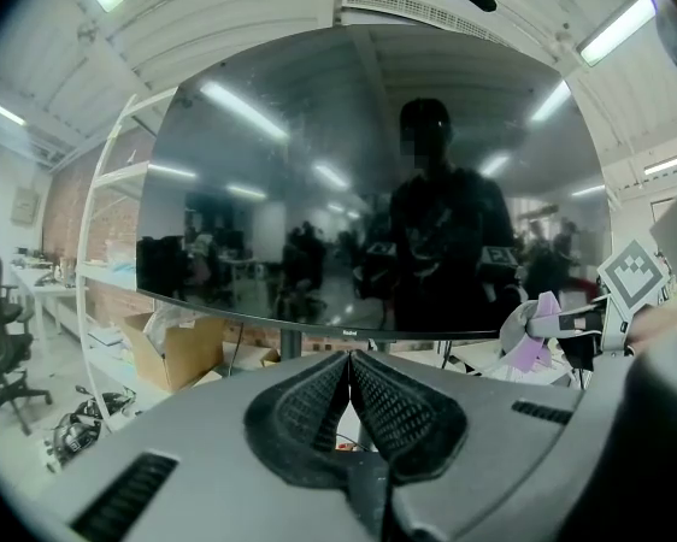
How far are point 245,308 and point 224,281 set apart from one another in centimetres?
6.9

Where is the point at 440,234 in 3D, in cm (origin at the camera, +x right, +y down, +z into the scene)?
(15.0, -5.3, 24.1)

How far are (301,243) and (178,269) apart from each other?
1.054 ft

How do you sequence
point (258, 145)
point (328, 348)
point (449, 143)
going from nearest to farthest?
point (449, 143) → point (258, 145) → point (328, 348)

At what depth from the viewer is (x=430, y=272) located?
0.819ft

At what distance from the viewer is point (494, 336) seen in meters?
0.24

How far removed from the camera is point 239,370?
762mm

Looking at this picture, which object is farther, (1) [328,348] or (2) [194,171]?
(1) [328,348]

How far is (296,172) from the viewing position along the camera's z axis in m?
0.28

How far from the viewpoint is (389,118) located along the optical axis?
234mm

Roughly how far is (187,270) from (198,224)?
106 millimetres

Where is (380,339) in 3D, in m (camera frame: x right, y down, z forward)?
(0.064, 0.108, 0.273)

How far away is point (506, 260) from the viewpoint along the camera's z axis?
8.76 inches

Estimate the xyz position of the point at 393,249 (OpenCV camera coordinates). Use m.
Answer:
(0.080, -0.031, 0.258)

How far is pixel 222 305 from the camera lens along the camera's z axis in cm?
33.1

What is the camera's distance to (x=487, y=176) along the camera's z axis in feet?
0.70

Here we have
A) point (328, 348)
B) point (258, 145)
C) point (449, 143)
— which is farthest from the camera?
point (328, 348)

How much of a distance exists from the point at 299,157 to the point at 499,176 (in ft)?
1.10

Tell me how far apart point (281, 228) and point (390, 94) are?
30.3 centimetres

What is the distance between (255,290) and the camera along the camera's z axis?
31.1 cm

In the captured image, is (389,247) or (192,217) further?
(192,217)

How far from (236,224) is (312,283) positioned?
0.18 meters
